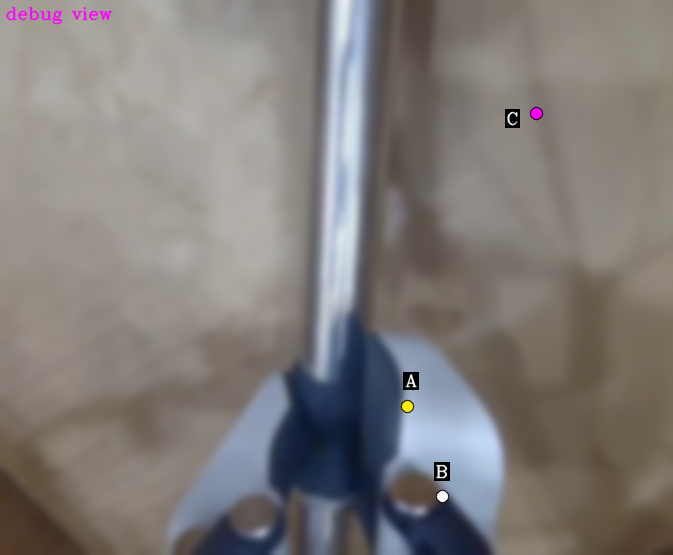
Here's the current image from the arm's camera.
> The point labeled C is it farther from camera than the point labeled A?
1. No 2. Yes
2
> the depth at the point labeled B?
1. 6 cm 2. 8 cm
2
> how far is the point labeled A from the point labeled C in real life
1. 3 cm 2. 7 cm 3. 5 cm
2
